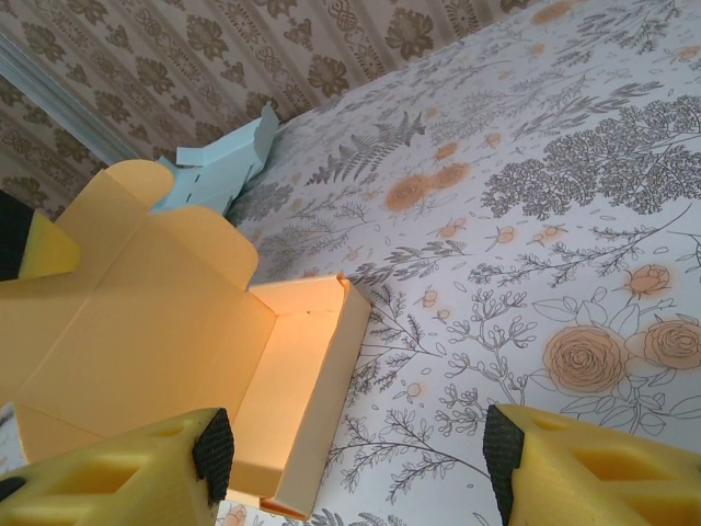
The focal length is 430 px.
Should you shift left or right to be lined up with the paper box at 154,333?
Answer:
Left.
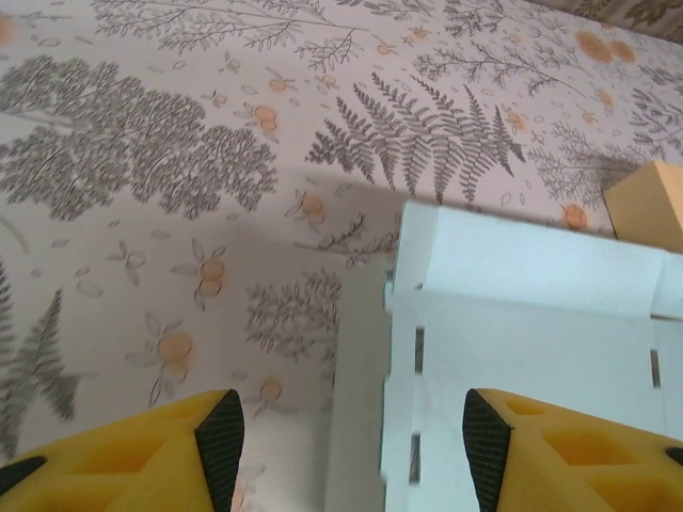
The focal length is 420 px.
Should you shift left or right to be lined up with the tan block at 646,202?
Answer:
Right.
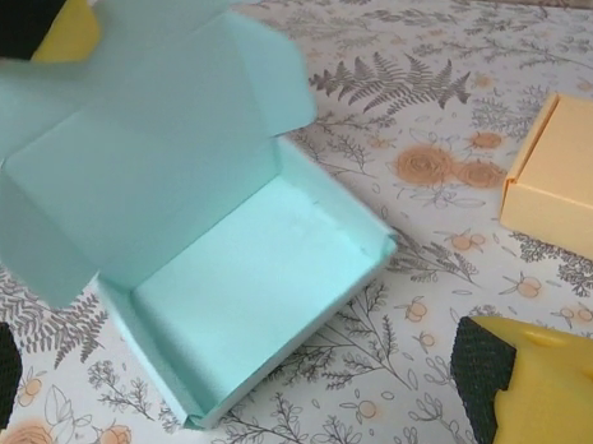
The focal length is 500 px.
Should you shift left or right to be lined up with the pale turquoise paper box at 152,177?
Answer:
Left.
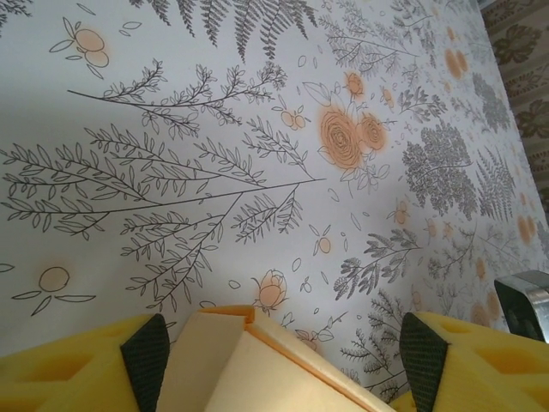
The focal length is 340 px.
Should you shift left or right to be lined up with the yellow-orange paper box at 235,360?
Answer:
Left.
